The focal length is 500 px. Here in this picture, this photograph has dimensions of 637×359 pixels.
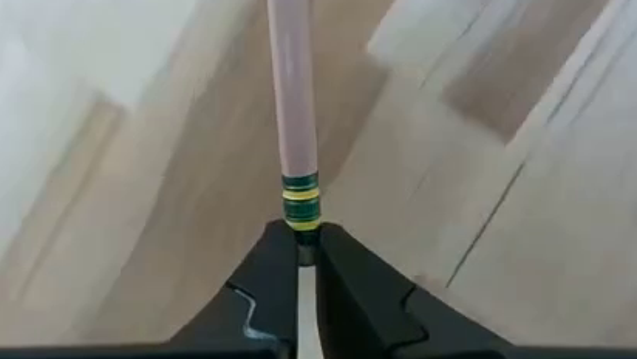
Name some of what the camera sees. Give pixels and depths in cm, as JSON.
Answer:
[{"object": "green-and-yellow ferrule", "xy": [300, 201], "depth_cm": 10.4}, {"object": "wooden pencil", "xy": [288, 50], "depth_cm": 12.3}]

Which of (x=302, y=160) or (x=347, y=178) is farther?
(x=347, y=178)

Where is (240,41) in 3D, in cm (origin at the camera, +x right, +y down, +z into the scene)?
(-2.1, -3.6, 12.9)

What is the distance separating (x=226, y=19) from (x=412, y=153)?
60mm

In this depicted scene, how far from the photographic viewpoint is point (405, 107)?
0.13 metres

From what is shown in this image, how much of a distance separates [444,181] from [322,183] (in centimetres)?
3.1

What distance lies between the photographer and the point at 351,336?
0.07 meters

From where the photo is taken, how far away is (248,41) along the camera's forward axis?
12.9 centimetres

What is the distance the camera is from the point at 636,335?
13.3 centimetres

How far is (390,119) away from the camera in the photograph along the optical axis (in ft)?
0.43

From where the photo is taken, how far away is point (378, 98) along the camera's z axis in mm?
129

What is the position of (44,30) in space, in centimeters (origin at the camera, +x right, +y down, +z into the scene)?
(-7.6, -4.1, 13.1)

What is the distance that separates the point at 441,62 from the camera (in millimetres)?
128

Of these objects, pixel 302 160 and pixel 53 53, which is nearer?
pixel 302 160

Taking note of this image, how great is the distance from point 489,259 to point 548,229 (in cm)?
1.6

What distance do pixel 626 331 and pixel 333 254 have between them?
0.296 ft

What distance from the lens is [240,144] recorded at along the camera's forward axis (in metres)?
0.13
